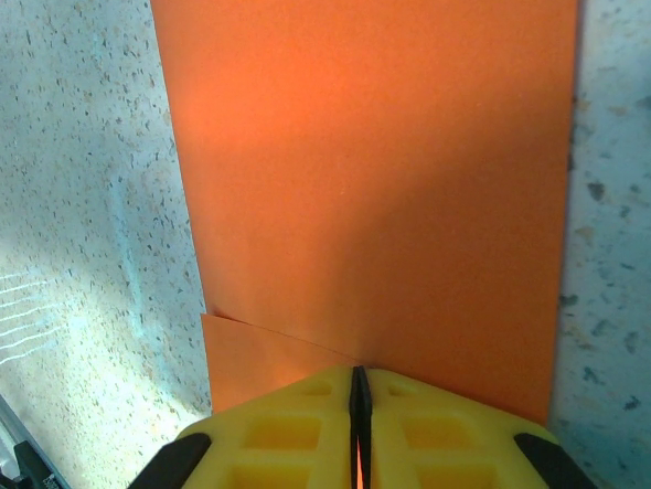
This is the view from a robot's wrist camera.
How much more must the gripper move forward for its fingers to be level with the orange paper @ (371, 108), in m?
0.011 m
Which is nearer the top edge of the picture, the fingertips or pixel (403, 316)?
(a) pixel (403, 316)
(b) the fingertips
a
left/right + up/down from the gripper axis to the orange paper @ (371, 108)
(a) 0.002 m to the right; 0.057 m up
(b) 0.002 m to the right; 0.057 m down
a
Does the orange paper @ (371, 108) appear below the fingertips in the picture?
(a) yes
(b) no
b
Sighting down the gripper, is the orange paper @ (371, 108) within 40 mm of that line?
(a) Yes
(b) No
b
